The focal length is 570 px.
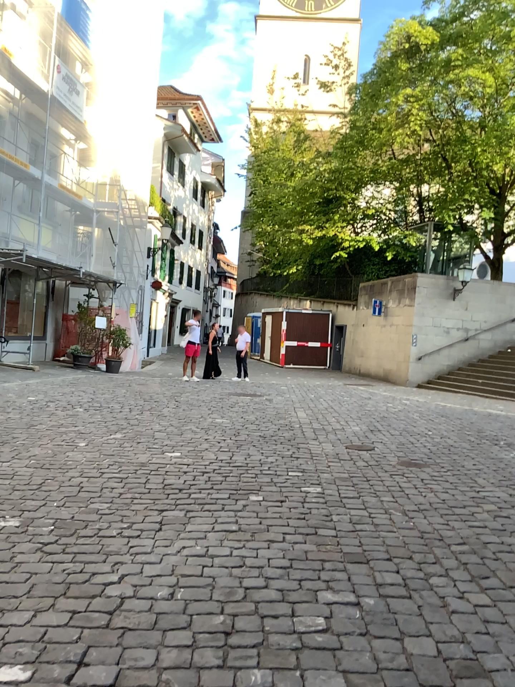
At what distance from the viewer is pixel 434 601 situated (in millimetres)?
2787

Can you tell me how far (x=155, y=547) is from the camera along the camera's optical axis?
3279 mm

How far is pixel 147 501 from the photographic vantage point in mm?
4137

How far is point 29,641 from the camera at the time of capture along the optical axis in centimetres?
228

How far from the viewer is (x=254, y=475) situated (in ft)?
16.3

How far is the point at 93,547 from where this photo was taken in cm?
324

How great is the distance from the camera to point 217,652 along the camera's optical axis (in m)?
2.25

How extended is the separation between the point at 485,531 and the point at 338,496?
1.10 m

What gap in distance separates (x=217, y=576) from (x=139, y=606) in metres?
0.47

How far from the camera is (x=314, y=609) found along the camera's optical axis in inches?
104

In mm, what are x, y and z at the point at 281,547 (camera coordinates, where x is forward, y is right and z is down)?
(3369, 149, 1248)

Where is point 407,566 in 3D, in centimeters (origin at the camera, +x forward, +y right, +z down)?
(320, 85, 129)

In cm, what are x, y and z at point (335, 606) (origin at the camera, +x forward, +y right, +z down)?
(267, 37, 126)

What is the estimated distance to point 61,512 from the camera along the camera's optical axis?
382 cm
